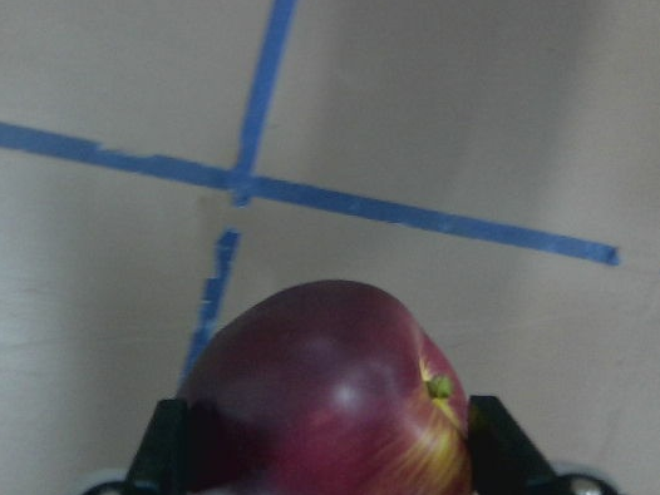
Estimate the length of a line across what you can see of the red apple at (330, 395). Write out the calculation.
Physical span ≈ 7.7 cm
Edges: (178, 395), (464, 395)
Span in pixels = 464 - 178 = 286 px
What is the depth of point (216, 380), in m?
0.15
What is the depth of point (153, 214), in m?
0.26
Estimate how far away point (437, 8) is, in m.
0.26
